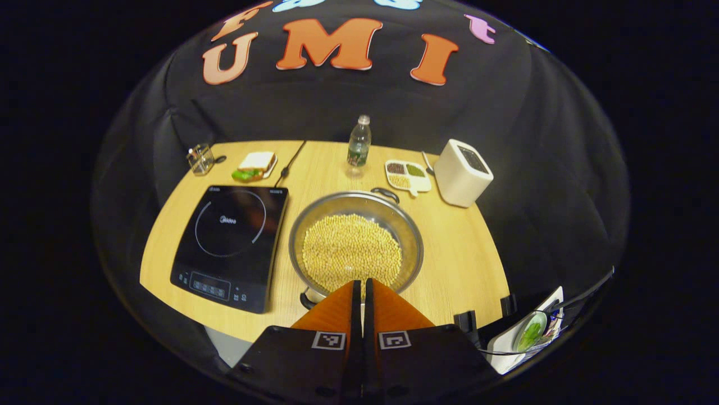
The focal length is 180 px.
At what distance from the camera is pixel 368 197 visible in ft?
1.264

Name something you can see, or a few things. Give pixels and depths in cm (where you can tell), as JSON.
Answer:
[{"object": "white box", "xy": [462, 171], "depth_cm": 39.0}, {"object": "induction cooktop", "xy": [232, 245], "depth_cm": 27.8}, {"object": "sandwich", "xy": [256, 166], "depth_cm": 45.3}, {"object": "pot", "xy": [355, 241]}, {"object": "small glass", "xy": [200, 159]}, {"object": "water bottle", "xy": [359, 144]}]

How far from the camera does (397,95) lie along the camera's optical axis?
543 millimetres

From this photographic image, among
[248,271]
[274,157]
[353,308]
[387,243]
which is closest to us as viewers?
[353,308]

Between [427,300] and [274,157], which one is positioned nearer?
[427,300]

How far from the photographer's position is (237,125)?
575mm

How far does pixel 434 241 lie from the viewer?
395mm

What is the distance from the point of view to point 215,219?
0.306 metres

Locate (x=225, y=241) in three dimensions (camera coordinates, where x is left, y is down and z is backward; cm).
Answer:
(26.3, 7.9, -28.0)

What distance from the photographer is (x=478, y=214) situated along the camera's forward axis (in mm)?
478

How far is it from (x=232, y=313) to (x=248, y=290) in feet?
0.281

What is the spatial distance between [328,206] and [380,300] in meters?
0.292

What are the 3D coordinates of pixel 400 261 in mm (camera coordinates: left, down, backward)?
(-84, 125, -334)

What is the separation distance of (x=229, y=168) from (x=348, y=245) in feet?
1.618

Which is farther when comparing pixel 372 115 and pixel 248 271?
pixel 372 115

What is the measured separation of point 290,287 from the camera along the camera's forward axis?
28.4cm

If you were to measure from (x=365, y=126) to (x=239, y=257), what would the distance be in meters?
0.450

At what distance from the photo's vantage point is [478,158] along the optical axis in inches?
16.89
